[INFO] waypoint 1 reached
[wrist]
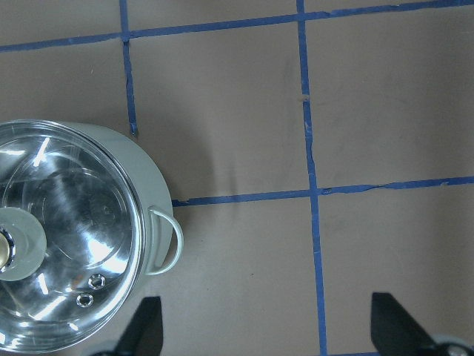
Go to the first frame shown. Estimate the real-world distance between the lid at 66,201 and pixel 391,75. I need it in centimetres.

46.6 centimetres.

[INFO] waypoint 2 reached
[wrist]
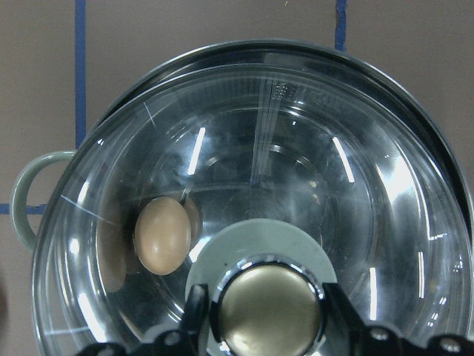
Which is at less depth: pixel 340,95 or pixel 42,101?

Pixel 340,95.

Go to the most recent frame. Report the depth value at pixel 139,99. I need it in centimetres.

18.8 centimetres.

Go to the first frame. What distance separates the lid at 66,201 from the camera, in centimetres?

45.8 centimetres.

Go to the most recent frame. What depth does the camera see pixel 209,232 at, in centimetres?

29.0 centimetres.

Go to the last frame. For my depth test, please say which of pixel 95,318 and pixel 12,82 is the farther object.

Pixel 12,82.

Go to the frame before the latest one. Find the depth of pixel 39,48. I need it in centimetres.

48.0 centimetres.

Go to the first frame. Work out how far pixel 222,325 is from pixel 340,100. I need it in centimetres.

35.5 centimetres.

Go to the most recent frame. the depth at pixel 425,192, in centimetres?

20.7 centimetres.

